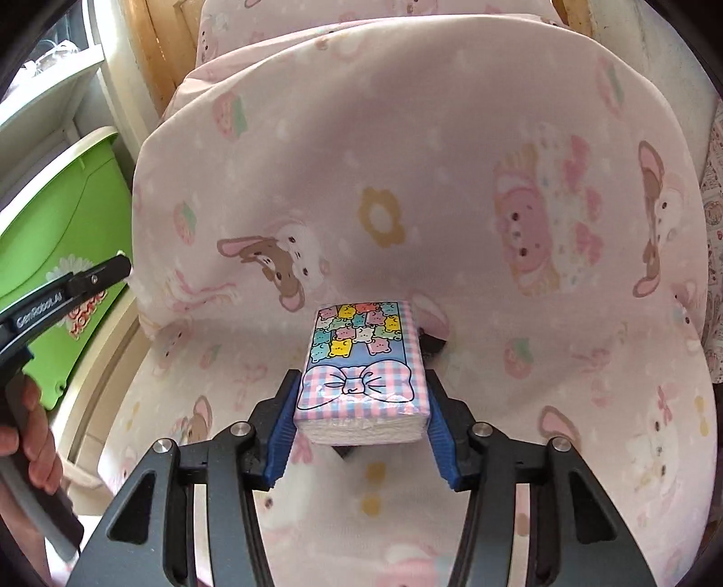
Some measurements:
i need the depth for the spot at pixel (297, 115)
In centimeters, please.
10.3 cm or so.
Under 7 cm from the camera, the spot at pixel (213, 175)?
No
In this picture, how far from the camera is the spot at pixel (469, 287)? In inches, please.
Roughly 6.2 in from the viewpoint.
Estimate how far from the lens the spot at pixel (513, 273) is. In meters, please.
Roughly 0.140 m from the viewpoint.
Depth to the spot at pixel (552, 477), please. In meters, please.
I'd say 0.051 m.
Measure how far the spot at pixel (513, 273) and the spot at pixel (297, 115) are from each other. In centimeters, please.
About 13.9 cm, straight-line.
